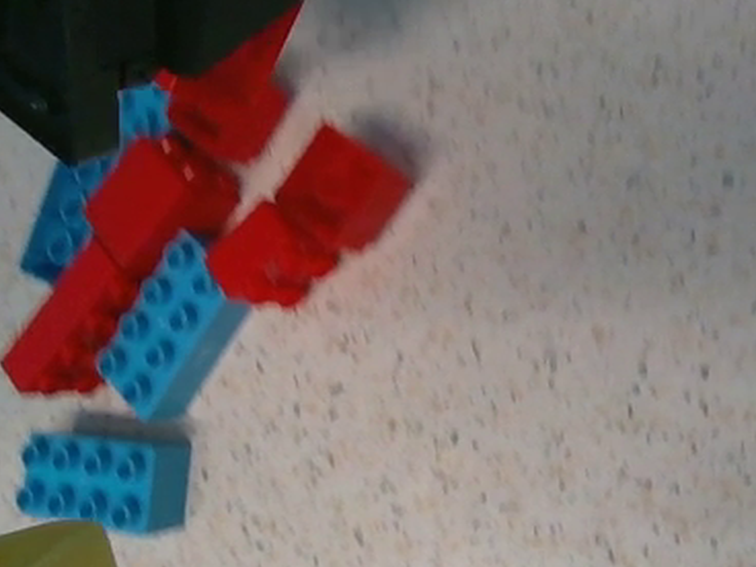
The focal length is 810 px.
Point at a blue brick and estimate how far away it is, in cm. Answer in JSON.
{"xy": [124, 485], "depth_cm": 28.7}
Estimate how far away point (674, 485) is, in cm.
23.5
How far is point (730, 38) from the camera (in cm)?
24.5
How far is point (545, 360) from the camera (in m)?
0.25
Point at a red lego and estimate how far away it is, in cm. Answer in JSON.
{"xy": [165, 187], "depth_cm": 28.2}
